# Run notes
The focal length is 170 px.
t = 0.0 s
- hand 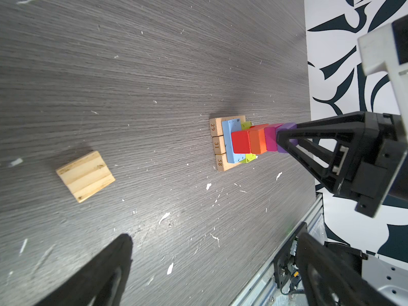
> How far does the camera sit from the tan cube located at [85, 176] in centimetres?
approx. 14.6cm
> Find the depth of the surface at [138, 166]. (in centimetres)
approx. 18.8cm
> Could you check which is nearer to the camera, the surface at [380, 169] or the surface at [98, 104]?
the surface at [380, 169]
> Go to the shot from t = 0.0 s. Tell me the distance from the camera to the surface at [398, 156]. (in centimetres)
approx. 11.7cm
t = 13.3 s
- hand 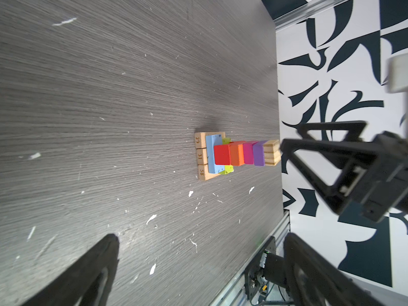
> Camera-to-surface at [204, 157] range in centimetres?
approx. 28.4cm
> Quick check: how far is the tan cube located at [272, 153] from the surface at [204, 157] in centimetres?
approx. 10.4cm
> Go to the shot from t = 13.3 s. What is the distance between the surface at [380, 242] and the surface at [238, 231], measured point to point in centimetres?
approx. 53.6cm
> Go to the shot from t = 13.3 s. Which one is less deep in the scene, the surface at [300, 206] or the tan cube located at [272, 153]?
the tan cube located at [272, 153]
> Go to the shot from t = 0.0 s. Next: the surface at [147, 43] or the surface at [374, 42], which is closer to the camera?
the surface at [374, 42]
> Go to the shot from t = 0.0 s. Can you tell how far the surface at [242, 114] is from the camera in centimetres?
approx. 31.1cm
